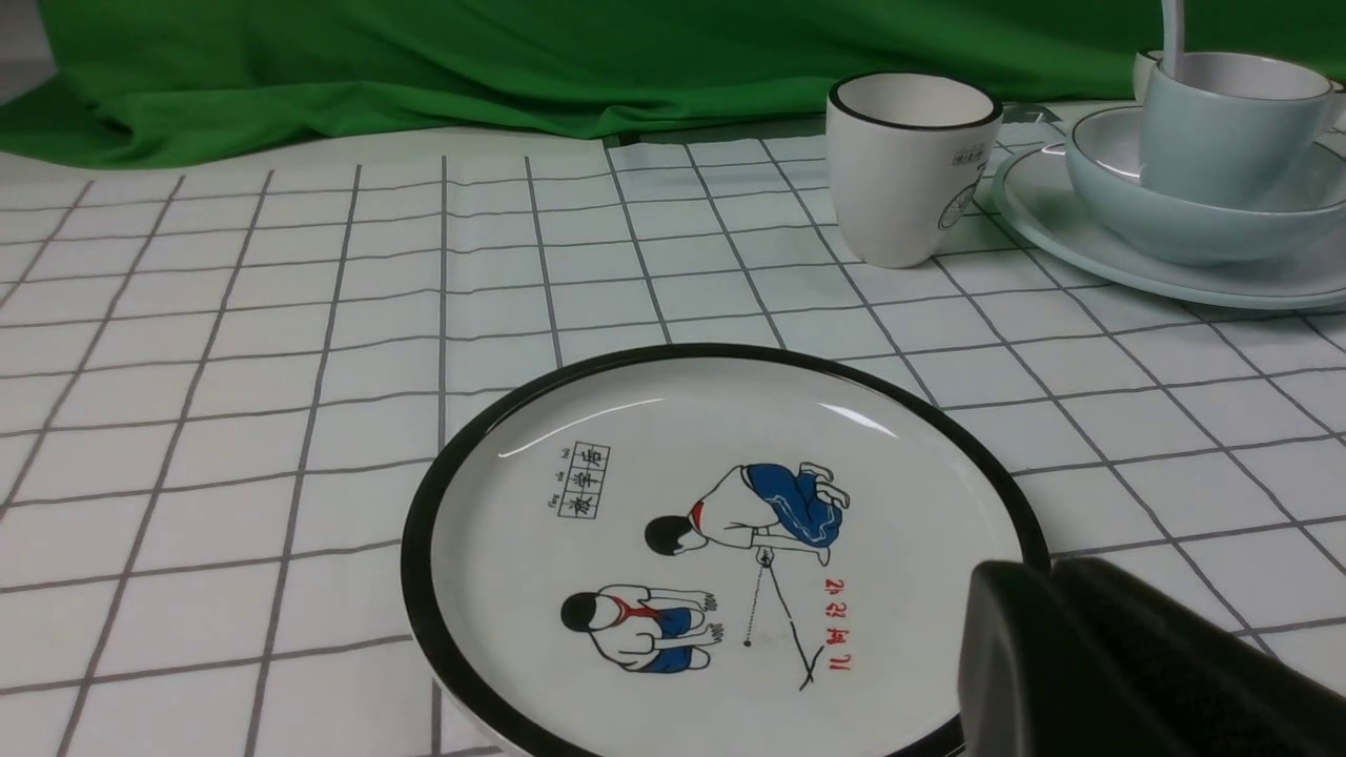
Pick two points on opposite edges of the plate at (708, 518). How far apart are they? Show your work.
True span ≈ 18.7 cm
Opposite edges: (403, 550), (1045, 550)
Apparent span = 1045 - 403 = 642 px
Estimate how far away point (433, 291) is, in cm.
43.1
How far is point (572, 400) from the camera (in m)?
0.342
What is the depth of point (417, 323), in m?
0.409
